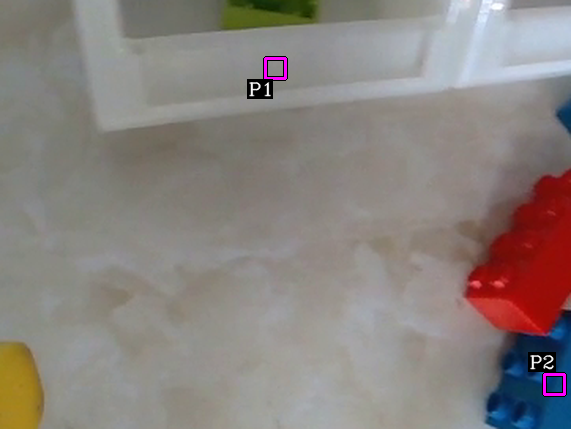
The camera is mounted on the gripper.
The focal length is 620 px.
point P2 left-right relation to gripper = right
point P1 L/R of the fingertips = left
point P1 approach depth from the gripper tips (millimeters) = 113
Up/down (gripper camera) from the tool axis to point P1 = up
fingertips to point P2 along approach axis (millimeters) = 85
